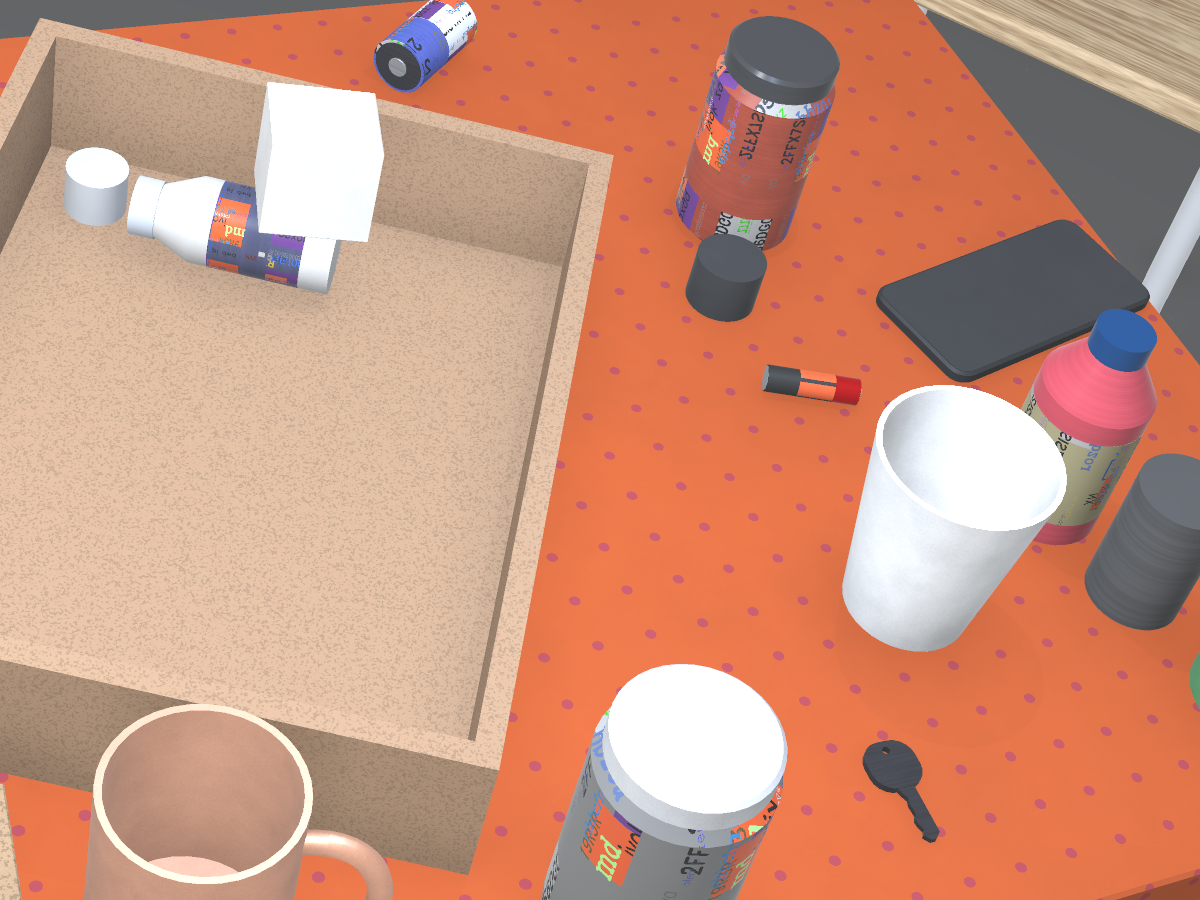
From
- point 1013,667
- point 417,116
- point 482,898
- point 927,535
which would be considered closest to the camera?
point 482,898

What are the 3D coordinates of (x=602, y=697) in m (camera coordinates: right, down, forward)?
(0.001, 0.112, 1.060)

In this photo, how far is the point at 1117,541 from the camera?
1.139 meters

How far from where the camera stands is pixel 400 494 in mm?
1116

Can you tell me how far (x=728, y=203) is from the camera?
4.146ft

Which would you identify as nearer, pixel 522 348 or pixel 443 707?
pixel 443 707

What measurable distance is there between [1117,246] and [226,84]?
67.34 inches

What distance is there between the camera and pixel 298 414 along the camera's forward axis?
3.735 feet

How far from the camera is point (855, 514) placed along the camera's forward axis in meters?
1.174

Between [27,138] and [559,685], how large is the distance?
0.392m

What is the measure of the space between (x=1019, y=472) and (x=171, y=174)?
1.548ft

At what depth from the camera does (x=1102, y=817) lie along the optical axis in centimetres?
107.2

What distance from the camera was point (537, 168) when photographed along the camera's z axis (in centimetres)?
120.8

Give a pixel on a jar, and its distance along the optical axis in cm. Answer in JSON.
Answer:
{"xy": [672, 791], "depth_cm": 87.1}

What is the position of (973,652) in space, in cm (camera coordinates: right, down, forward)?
(17.9, 9.7, 112.6)

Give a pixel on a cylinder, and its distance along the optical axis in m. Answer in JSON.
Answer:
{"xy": [96, 186], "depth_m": 1.184}

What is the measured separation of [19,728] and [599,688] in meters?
0.262

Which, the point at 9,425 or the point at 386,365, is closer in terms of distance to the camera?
the point at 9,425

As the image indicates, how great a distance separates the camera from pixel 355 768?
0.938 m
